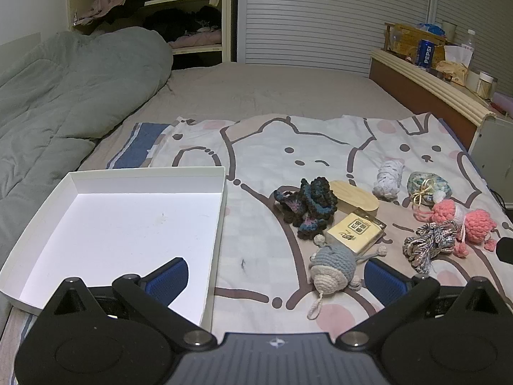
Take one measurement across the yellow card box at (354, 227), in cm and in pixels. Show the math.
Physical size ≈ 5.4 cm
Opposite edges: (343, 219), (375, 243)
Size in pixels = √((375 − 343)² + (243 − 219)²) = 40 px
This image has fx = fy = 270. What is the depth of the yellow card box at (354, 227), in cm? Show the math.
Distance = focal length × physical size ÷ size in pixels = 270 × 5.4 ÷ 40 = 36.5 cm
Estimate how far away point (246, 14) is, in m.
0.94
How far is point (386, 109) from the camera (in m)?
0.74
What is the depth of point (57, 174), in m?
0.39
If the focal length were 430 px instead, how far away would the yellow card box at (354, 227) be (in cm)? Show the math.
Distance = focal length × physical size ÷ size in pixels = 430 × 5.4 ÷ 40 = 58.0 cm
